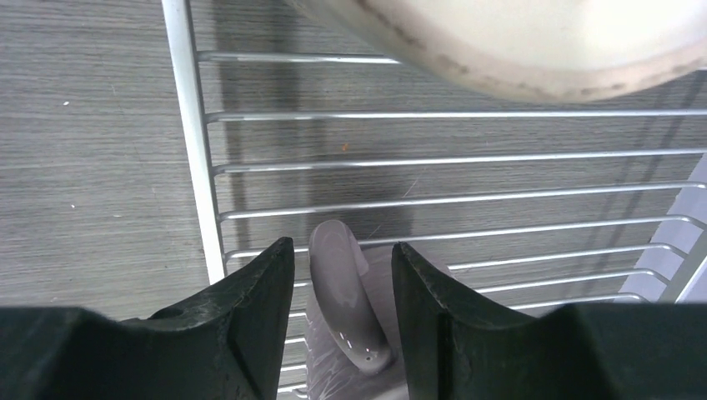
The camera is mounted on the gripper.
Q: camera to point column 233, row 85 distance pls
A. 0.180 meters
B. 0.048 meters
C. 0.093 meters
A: A
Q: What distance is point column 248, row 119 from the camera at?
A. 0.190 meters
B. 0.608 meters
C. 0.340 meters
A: A
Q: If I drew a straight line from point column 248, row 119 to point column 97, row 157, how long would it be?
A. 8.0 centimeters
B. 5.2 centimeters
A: A
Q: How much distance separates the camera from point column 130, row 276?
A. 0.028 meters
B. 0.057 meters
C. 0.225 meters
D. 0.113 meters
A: C
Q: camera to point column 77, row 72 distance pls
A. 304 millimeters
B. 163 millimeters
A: B
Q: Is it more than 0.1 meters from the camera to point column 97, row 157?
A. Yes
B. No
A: A
